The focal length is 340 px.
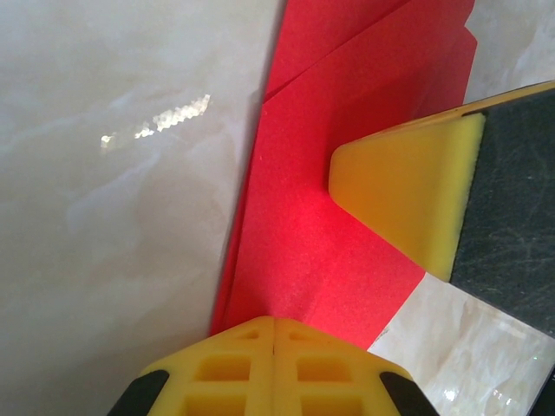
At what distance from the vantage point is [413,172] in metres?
0.068

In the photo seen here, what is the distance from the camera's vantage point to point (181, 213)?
0.247 feet

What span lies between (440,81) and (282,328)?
10.6cm

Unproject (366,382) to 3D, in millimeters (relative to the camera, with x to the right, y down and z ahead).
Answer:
(17, 31, 61)

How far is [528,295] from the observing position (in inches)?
2.42

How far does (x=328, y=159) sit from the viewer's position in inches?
3.82

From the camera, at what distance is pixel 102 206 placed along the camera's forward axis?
6.6 centimetres

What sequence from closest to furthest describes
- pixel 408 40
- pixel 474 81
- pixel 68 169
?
1. pixel 68 169
2. pixel 408 40
3. pixel 474 81

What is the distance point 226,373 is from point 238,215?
1.40 inches

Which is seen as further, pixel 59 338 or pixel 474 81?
pixel 474 81

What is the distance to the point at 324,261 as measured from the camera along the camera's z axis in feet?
0.339

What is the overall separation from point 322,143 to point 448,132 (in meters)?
0.038

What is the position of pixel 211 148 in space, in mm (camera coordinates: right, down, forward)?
(-14, -14, 77)

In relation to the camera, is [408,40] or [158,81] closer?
[158,81]

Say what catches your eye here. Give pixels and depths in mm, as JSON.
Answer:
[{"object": "paper", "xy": [321, 251], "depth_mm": 102}]

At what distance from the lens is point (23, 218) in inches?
2.35

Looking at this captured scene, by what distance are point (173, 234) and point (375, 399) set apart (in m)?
0.051

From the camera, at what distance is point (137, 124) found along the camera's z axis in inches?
2.65
